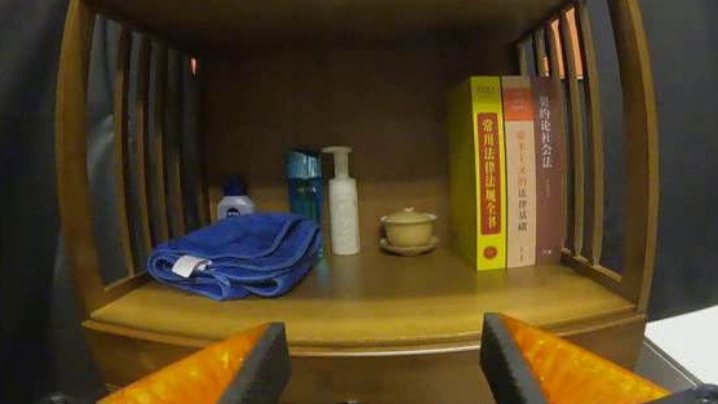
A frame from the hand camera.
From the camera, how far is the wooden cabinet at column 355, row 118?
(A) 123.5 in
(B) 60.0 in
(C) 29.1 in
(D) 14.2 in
C
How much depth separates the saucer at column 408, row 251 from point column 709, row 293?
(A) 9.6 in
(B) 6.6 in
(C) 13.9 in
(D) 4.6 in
C
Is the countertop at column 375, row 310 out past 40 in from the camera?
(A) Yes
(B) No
B
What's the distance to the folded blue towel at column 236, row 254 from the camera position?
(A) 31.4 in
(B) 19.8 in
B
